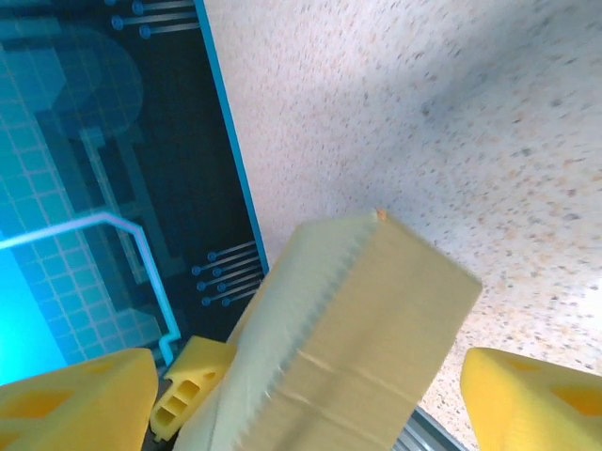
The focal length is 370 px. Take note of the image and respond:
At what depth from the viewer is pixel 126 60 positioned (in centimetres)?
63.1

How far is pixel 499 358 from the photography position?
81mm

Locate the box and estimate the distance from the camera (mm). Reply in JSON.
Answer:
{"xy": [353, 329], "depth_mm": 98}

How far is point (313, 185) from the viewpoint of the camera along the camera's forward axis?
423mm

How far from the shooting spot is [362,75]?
0.929 feet

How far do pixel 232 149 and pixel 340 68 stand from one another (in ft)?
1.51

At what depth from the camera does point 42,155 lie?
60.9cm

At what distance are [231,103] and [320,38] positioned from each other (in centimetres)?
32.2

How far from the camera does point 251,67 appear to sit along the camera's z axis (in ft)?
1.58

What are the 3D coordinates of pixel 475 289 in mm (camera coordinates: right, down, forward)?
(49, 17, 104)

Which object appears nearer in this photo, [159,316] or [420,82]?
[420,82]

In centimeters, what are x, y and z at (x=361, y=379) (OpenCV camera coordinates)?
(1.6, 4.1, 9.9)

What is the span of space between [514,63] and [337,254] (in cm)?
14.4

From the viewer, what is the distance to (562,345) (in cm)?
20.0

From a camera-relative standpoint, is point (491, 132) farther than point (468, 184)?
No

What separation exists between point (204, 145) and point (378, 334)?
67.6 cm

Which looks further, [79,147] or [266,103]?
[79,147]

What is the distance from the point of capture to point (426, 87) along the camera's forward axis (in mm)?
231
